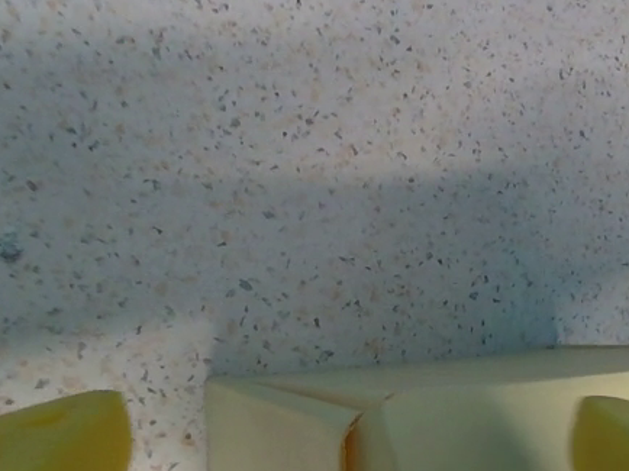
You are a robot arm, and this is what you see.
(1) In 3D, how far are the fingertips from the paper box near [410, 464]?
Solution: 1.2 centimetres
